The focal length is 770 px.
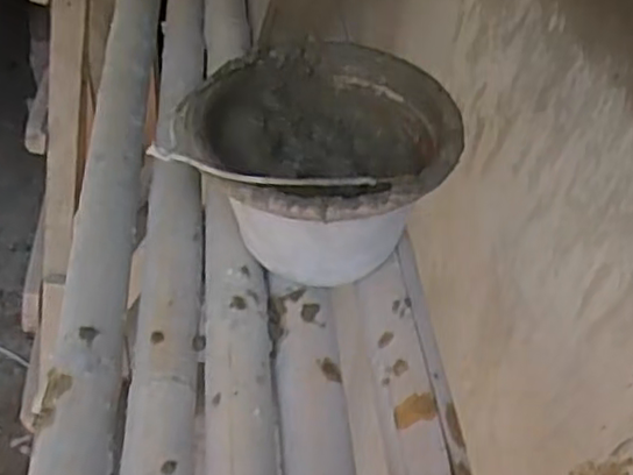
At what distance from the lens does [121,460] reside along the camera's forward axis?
26.14 inches

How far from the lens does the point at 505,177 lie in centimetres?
118.6

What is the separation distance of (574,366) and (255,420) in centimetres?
47.4

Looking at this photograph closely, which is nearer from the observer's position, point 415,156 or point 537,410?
point 415,156

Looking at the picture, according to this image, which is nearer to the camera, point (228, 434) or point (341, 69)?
point (228, 434)

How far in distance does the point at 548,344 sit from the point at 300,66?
0.506 metres

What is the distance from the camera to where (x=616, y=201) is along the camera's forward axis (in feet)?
2.800

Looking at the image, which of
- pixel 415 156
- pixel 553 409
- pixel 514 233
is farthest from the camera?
pixel 514 233

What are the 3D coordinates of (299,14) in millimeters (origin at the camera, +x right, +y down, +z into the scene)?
(-23, -302, 1041)

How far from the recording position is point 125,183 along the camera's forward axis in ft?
2.984

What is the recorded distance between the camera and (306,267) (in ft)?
2.461

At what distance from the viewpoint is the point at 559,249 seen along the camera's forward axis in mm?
996

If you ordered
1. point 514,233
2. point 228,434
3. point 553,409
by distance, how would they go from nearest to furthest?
1. point 228,434
2. point 553,409
3. point 514,233

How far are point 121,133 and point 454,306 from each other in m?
0.709

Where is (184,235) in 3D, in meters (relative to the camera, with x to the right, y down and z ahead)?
(-0.144, -0.002, 0.843)

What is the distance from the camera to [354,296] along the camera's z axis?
0.785 metres

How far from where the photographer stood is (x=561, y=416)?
100.4 cm

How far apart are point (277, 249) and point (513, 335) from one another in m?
0.529

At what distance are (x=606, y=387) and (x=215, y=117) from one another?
0.539 metres

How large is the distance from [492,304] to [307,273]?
22.06 inches

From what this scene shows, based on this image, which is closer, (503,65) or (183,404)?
(183,404)

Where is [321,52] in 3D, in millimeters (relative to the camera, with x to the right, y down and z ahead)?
(6, -199, 830)

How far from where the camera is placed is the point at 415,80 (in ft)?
2.595
